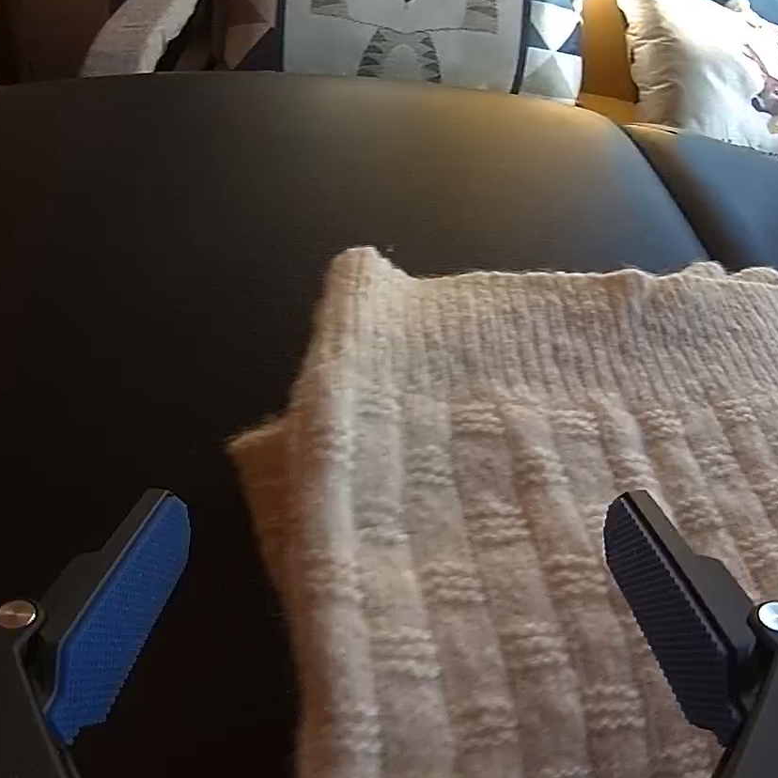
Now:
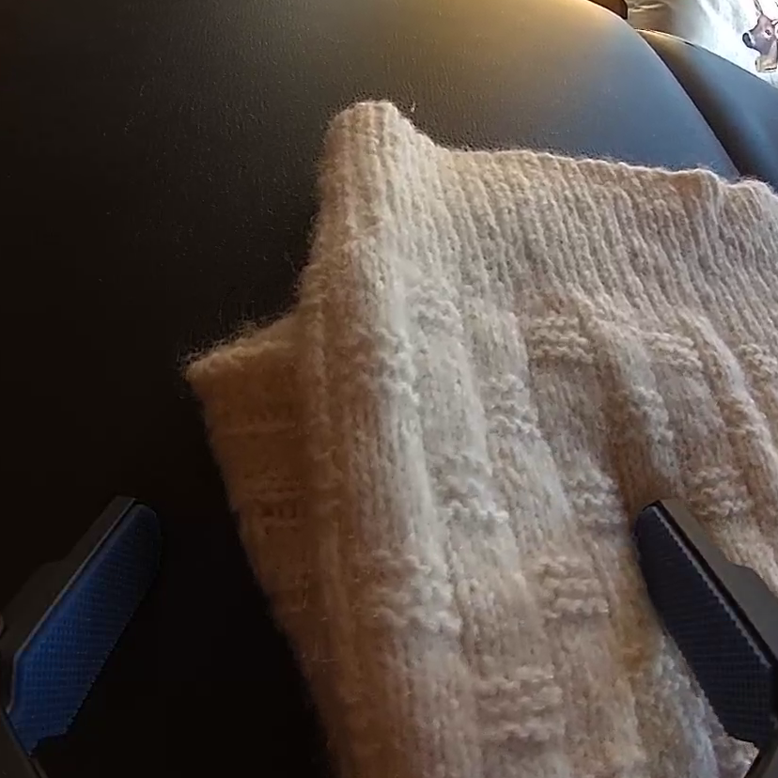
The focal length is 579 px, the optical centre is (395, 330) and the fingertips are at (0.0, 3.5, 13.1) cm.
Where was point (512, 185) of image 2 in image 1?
[460, 305]
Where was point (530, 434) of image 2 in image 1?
[441, 483]
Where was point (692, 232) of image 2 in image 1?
[614, 324]
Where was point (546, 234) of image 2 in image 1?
[480, 343]
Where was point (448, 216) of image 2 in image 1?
[403, 336]
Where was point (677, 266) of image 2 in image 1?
[597, 354]
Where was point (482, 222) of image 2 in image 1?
[430, 338]
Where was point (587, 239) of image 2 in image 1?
[515, 342]
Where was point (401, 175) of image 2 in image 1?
[368, 310]
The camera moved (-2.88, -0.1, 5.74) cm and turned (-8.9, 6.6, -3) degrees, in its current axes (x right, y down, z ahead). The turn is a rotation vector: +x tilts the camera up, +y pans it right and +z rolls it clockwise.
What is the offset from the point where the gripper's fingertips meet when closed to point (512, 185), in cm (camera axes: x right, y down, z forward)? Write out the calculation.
Match in image 1: (460, 305)
Lens distortion: small
Corrected for the turn = (460, 305) rotated by (8.9, -6.6, 3) degrees = (397, 216)
Disparity in x = 397 - 512 = -115 px
Pixels from centre = 397 - 395 = 2 px
Depth = (focal length * move right - pixels from centre * move ahead) / disparity = (579 * (-2.88) - 2 * 5.74) / (-115) = (-1667.52 - 11.48) / (-115) = -1679 / (-115) = 14.6 cm
Right of the camera ≈ 3.1 cm
Down from the camera ≈ -3.8 cm
From the fingertips = (right, down, depth) - fingertips = (3.1, -3.8, 14.6) - (0.0, 3.5, 13.1) = (3.1, -7.3, 1.5) cm
Between the fingers? no
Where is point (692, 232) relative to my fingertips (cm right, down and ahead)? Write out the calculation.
Match in image 1: (614, 324)
Lens distortion: too large to triangulate
Depth ≈ 15.5 cm
Right of the camera ≈ 8.9 cm
Down from the camera ≈ -2.9 cm
From the fingertips = (right, down, depth) - fingertips = (8.9, -2.9, 15.5) - (0.0, 3.5, 13.1) = (8.9, -6.4, 2.4) cm
Between the fingers? no
